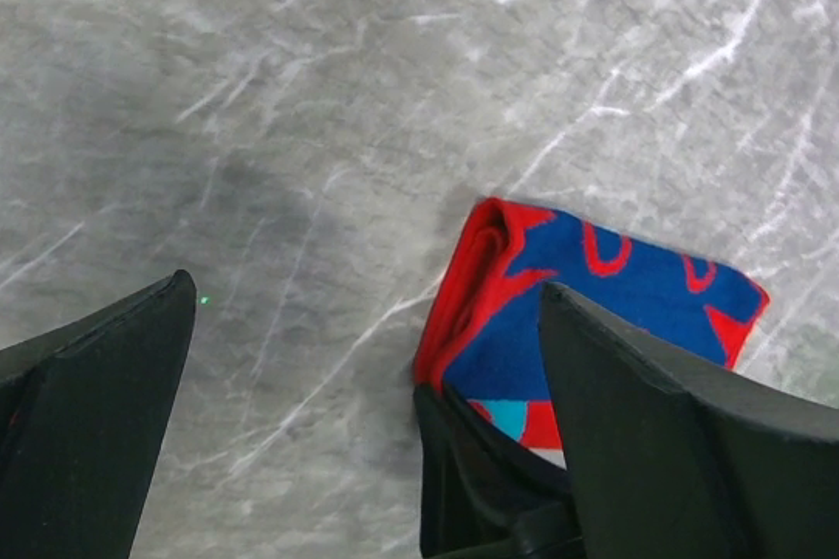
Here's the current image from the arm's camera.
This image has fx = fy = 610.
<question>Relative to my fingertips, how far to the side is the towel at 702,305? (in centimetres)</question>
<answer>right: 21.2 cm</answer>
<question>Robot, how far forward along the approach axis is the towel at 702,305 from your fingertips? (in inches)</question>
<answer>5.2 in</answer>
